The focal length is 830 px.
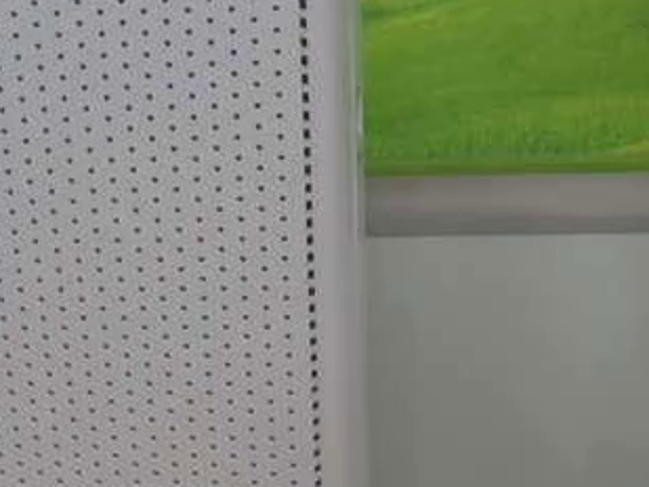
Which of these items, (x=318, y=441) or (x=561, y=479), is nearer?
(x=318, y=441)

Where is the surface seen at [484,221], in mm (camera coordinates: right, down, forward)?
(226, -30, 1161)

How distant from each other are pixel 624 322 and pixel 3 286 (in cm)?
83.1

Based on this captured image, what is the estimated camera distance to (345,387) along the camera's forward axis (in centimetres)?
69.5

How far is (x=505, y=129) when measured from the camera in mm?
1143

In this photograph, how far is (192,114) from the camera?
661 millimetres

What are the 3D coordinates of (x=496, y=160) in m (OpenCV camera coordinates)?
(0.240, -0.114, 1.149)

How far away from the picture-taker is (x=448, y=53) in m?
1.14

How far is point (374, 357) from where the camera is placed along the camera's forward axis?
119.6cm

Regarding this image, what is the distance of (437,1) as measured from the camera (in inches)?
44.64

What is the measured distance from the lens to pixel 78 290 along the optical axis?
2.265 feet

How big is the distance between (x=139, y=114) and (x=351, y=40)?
0.605 ft

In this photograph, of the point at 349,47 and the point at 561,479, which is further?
the point at 561,479

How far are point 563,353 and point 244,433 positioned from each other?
63.5 cm

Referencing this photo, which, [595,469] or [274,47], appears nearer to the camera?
[274,47]

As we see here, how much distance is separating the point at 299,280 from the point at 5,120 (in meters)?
0.26

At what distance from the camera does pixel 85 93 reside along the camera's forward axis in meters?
0.67

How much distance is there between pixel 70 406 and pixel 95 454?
0.153 feet

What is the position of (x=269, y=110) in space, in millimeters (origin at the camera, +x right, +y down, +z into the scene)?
(-41, -101, 654)

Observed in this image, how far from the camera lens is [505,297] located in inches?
46.09

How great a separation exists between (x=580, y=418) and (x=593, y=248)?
253mm
